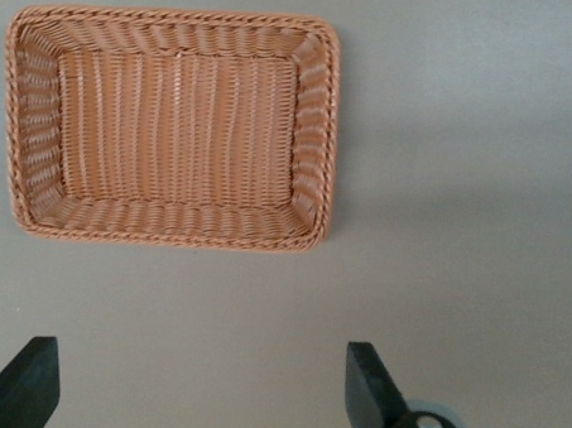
Q1. real length of the brown basket in millimeters? No need to be exact.
A1. around 343 mm

Q2. Looking at the brown basket, how wide is it in millimeters? No need to be exact.
A2. around 242 mm

